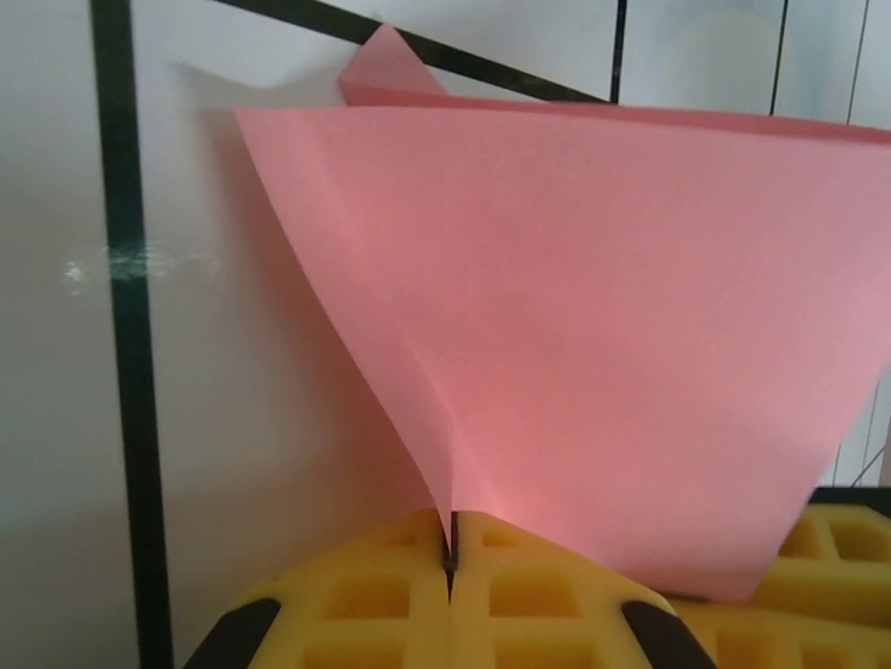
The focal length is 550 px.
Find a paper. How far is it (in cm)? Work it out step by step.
Pixel: (610, 317)
Opposite edges: (300, 261), (873, 382)
Apparent size = √((873 - 300)² + (382 - 261)²) = 586 px
Physical size ≈ 8.9 cm
Distance = focal length · physical size / apparent size = 550 · 8.9 / 586 = 8.4 cm
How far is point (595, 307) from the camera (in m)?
0.083
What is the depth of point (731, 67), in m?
0.160
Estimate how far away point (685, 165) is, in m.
0.072
